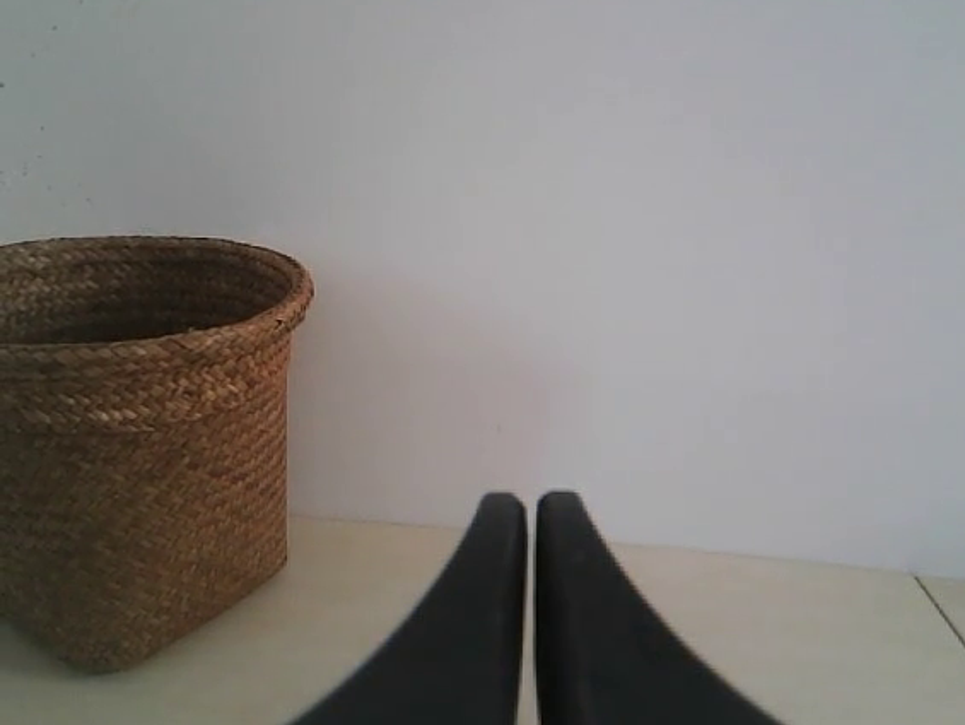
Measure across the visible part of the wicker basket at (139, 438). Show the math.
True size ≈ 31.1 cm
Edge pixels: (157, 236), (157, 650)
Apparent size = 650 - 236 = 414 px
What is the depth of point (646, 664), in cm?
7.5
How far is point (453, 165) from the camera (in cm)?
63.4
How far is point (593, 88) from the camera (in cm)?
60.8
